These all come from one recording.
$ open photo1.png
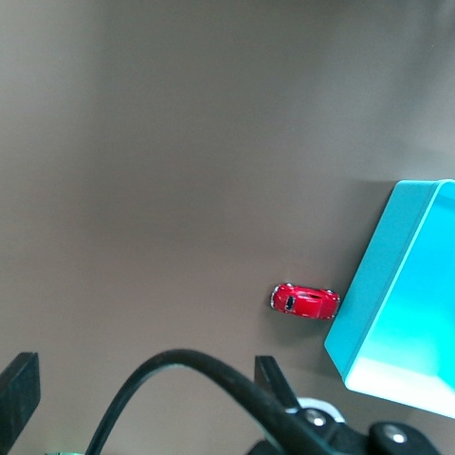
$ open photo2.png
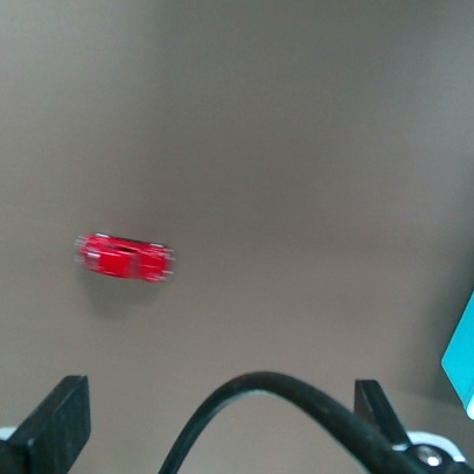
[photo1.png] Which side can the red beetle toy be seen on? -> Right
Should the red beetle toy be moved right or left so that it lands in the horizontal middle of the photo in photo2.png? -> Right
